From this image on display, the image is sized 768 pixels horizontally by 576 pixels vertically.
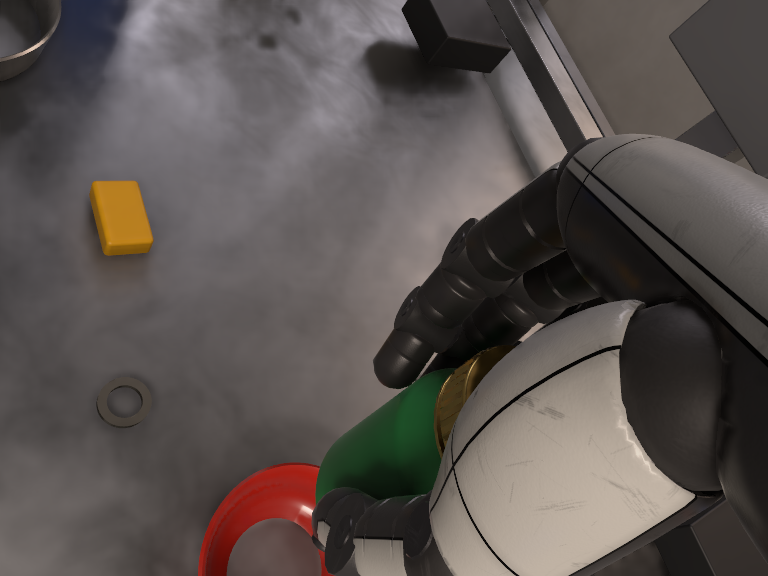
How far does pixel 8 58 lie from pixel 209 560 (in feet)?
1.113

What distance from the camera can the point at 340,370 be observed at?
1.473 feet

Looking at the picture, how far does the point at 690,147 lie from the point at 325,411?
1.099 ft

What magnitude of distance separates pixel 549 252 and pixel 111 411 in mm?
282

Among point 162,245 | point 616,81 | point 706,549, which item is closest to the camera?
point 162,245

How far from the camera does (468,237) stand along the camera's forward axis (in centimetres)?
21.4

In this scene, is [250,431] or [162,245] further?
[162,245]

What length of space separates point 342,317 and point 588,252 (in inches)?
13.64

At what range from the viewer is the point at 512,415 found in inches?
4.26

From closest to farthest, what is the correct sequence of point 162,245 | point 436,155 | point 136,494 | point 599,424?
point 599,424 < point 136,494 < point 162,245 < point 436,155

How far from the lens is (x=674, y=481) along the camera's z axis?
0.321 ft

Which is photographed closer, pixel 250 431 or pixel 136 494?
pixel 136 494

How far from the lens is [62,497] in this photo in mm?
324

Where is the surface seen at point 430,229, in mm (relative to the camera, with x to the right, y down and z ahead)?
(44, -55, 569)

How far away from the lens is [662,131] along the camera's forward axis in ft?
8.598

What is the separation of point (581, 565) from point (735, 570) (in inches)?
18.65

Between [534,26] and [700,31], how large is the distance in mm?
388

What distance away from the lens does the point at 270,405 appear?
1.340ft

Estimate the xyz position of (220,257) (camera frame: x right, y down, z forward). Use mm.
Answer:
(-119, -22, 440)

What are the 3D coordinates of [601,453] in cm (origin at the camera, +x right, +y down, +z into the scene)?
(3.5, 2.7, 9.8)

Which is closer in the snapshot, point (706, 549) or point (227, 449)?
point (227, 449)

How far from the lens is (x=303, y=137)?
1.767ft

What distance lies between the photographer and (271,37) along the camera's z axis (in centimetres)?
57.7
